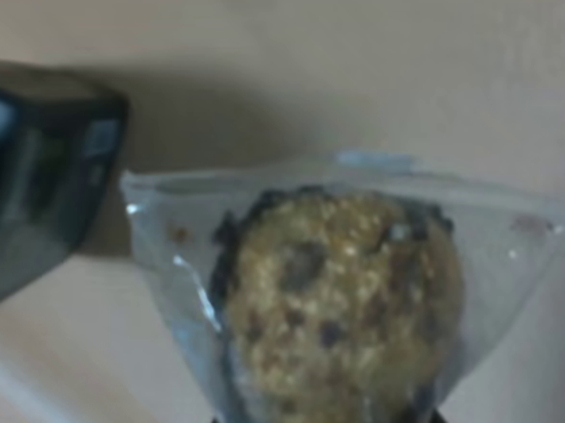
[request] Quick one: depth of the spot at column 548, row 334, in centimetres? Leave out the unit.
[reply] 29.5
[request] How far does the camera sit from the spot at column 457, row 146, in centimetres? Leave out the unit.
[reply] 28.8
[request] Distance between the spot at column 457, row 146 and the spot at column 266, row 145 please
Give it in centimetres. Leave out the unit.
[reply] 6.7
